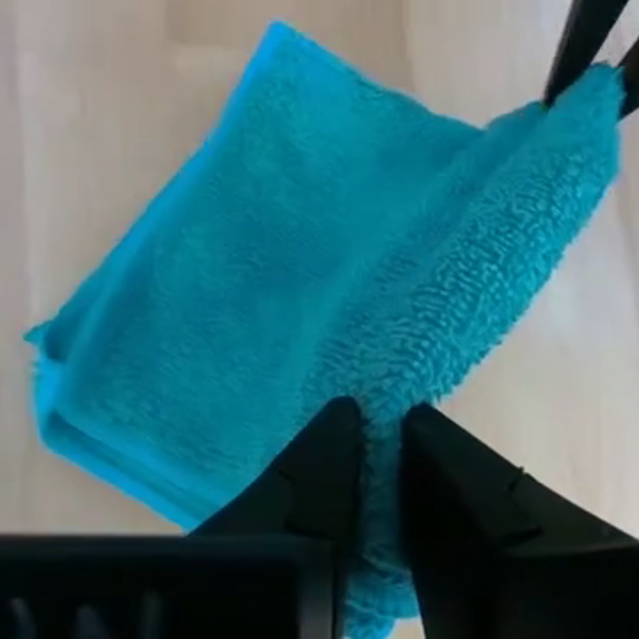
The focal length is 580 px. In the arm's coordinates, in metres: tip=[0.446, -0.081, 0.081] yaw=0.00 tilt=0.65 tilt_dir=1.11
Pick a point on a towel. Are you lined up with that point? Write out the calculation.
Towel: pixel (334, 260)
Going straight down, the gripper lands at: (275, 440)
Offset right in the picture ≈ 0.014 m
Offset up in the picture ≈ 0.058 m
Picture right, in the arm's axes = (cos(yaw), sin(yaw)) = (cos(0.00), sin(0.00)) = (1.000, 0.000)
Picture up, in the arm's axes = (-sin(yaw), cos(yaw)) = (0.000, 1.000)
Move = offset right × picture right + offset up × picture up = 0.014 × (1.000, 0.000) + 0.058 × (0.000, 1.000) = (0.014, 0.058) m
Goal = tip + move = (0.446, -0.081) + (0.014, 0.058) = (0.460, -0.023) m
Length of the move = √(0.014² + 0.058²) = 0.060 m
Lined up (within 0.02 m)? 0.060 ≥ 0.02, so no
